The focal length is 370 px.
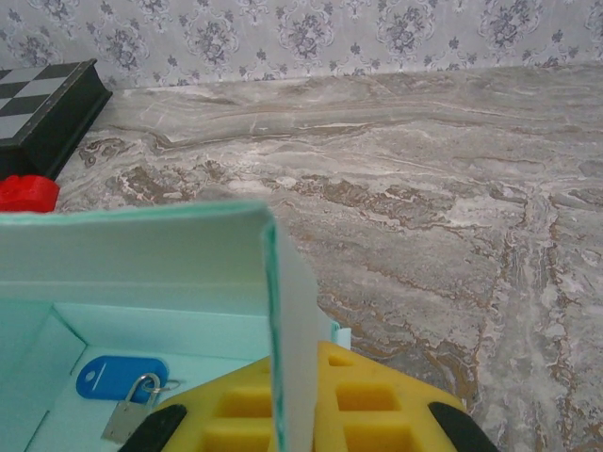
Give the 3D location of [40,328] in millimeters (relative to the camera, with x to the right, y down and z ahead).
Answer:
(-131, 51, 182)

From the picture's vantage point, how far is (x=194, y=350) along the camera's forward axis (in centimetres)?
19.6

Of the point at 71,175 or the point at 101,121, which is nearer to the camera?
the point at 71,175

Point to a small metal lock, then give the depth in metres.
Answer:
[123, 421], 0.181 metres

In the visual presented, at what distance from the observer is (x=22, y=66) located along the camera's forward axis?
47.9cm

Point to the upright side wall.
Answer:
[300, 311]

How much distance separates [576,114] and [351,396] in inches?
14.98

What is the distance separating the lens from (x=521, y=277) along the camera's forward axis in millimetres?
219

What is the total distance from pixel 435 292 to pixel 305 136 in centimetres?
19.4

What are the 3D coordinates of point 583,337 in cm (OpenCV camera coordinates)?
(14.6, 5.8, 19.0)

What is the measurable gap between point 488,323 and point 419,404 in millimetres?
161

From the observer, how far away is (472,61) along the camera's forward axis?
44.5 centimetres

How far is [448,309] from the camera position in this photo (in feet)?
0.684

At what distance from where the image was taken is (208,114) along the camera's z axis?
0.390 metres

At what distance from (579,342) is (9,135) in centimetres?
43.6

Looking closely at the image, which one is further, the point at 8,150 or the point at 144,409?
the point at 8,150

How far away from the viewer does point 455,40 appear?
430 mm

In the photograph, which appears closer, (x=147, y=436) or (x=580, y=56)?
(x=147, y=436)

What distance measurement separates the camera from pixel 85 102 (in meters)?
0.394
